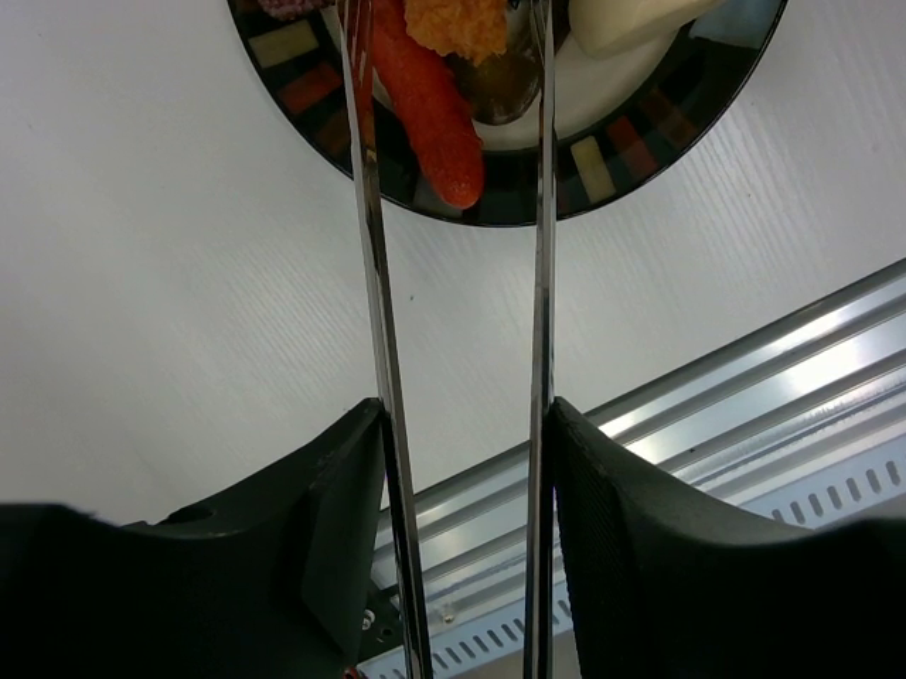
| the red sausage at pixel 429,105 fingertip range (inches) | 5.2 |
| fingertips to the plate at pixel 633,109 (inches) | 6.5 |
